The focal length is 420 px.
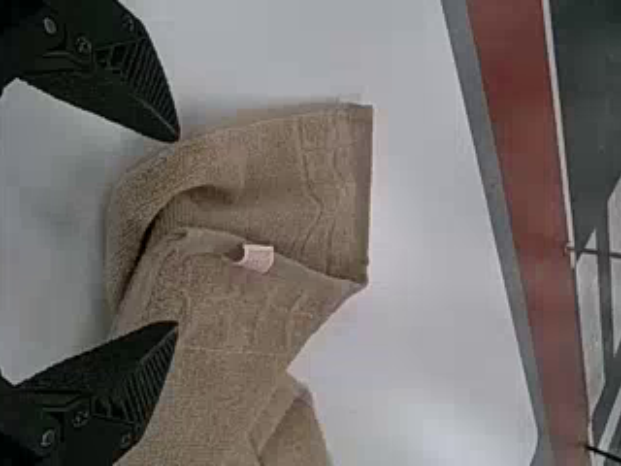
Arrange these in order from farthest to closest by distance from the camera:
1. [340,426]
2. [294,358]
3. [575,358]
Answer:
[575,358], [340,426], [294,358]

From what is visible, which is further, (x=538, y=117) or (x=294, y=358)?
(x=538, y=117)

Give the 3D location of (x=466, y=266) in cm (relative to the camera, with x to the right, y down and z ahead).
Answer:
(18.3, 4.0, 48.1)

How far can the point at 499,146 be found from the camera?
2.189 meters

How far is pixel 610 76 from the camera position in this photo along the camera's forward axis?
3391mm

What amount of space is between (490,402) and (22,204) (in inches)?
23.35

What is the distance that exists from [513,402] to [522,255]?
2207mm

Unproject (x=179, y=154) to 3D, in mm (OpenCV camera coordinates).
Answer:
(-70, -42, 231)

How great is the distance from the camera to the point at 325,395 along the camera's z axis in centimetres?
35.1

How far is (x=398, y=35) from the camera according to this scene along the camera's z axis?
35.4 centimetres

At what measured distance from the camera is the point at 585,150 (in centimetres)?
316.4

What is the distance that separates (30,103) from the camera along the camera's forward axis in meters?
0.197

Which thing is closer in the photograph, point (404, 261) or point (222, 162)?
point (222, 162)

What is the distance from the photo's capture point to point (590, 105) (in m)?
3.132

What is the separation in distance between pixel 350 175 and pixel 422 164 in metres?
0.110

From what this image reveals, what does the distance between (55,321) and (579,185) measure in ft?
12.270

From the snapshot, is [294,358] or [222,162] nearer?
[222,162]

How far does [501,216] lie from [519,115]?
589mm

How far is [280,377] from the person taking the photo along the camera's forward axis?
30.7 cm

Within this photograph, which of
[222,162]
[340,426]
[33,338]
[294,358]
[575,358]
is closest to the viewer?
[33,338]

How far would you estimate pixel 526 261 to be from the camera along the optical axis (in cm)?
264.0

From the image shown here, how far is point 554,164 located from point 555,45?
29.71 inches

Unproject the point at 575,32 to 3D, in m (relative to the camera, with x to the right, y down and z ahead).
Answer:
(1.819, -1.382, 2.743)
